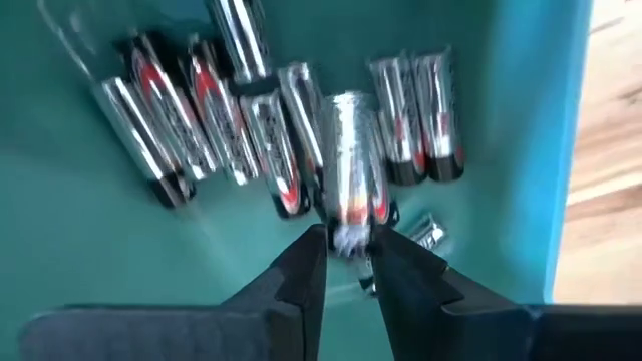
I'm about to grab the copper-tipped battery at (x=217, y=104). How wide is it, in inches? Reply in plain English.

Edge to edge, the copper-tipped battery at (x=217, y=104) spans 0.5 inches.

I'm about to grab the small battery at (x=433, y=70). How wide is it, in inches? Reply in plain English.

Edge to edge, the small battery at (x=433, y=70) spans 0.5 inches.

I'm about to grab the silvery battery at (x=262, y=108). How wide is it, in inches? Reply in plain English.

Edge to edge, the silvery battery at (x=262, y=108) spans 0.5 inches.

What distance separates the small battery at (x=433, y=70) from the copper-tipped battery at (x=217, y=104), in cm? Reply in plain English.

A straight line from the small battery at (x=433, y=70) to the copper-tipped battery at (x=217, y=104) would be 7.0 centimetres long.

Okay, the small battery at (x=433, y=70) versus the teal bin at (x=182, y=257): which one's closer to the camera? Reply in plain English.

Out of the small battery at (x=433, y=70) and the teal bin at (x=182, y=257), closest to the camera is the small battery.

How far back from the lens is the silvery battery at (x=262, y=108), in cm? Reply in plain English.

From where the picture was taken, the silvery battery at (x=262, y=108) is about 10.4 centimetres away.

